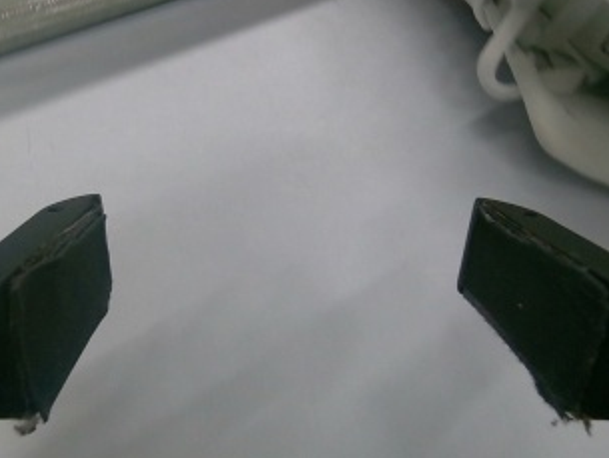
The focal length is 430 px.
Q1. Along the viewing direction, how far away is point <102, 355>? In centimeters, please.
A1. 11.7 cm

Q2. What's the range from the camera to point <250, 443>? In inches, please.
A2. 4.3 in

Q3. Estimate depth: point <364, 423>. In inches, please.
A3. 4.6 in

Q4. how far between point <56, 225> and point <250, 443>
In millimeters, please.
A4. 74 mm

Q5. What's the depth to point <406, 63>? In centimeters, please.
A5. 20.1 cm

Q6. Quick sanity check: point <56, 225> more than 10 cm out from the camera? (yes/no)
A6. No

